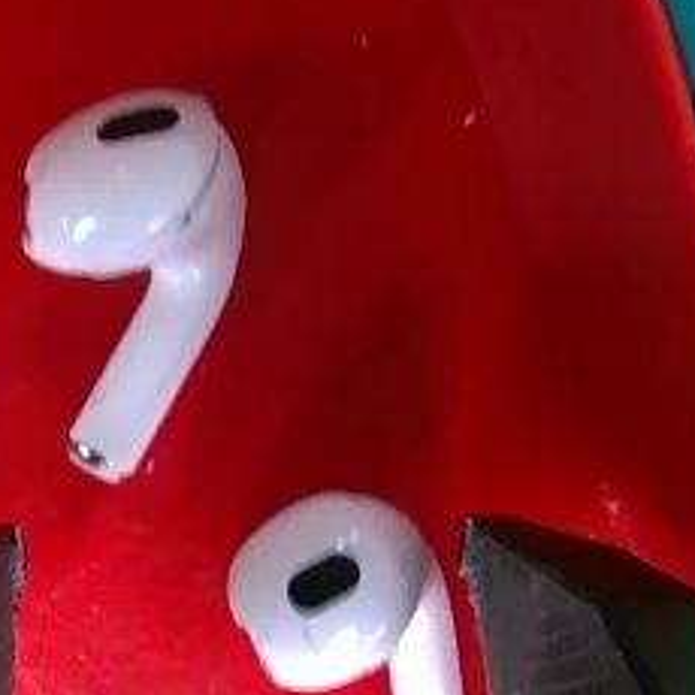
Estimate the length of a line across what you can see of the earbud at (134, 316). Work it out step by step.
Physical size ≈ 3.3 cm
Edge pixels: (134, 95), (134, 469)
Size in pixels = 469 - 95 = 374 px
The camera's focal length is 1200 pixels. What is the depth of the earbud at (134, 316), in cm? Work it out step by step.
Depth = focal length × physical size / size in pixels = 1200 × 3.3 / 374 = 10.6 cm
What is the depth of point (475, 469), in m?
0.115
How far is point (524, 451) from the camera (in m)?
0.115
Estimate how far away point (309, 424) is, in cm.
11.5
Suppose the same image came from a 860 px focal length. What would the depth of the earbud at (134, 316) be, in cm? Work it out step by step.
Depth = focal length × physical size / size in pixels = 860 × 3.3 / 374 = 7.6 cm
